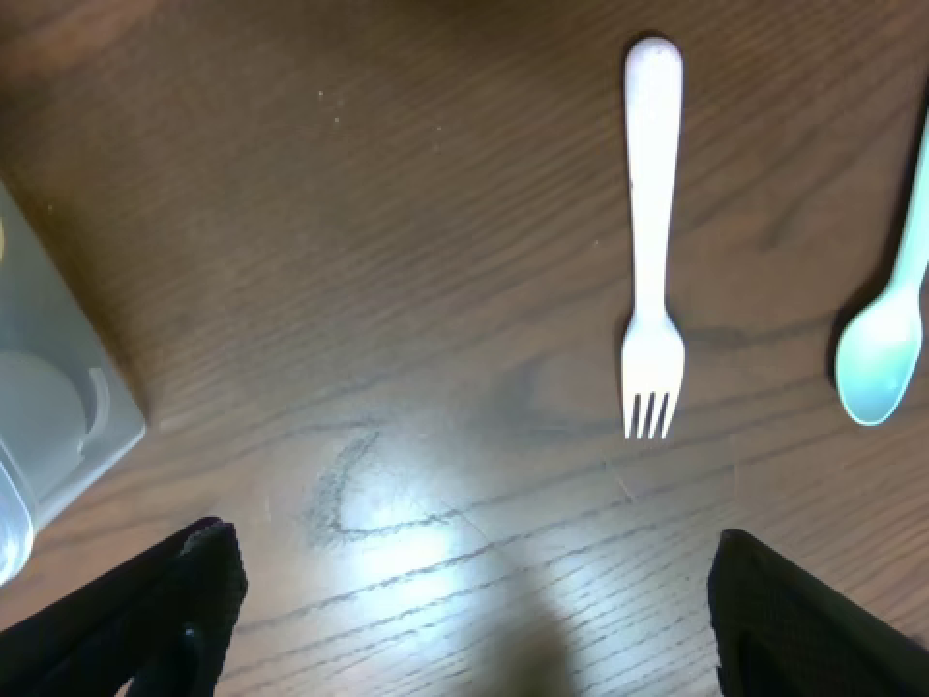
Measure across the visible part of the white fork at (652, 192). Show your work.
Actual size ≈ 15.9 cm
Opposite edges: (652, 37), (652, 438)
Apparent size = 438 - 37 = 401 px
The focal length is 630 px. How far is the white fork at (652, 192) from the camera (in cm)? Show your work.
Depth = focal length × actual size / apparent size = 630 × 15.9 / 401 = 25.0 cm
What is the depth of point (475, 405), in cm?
26.8
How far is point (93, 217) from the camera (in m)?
0.252
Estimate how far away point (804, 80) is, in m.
0.242
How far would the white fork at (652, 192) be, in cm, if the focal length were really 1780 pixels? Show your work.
Depth = focal length × actual size / apparent size = 1780 × 15.9 / 401 = 70.6 cm
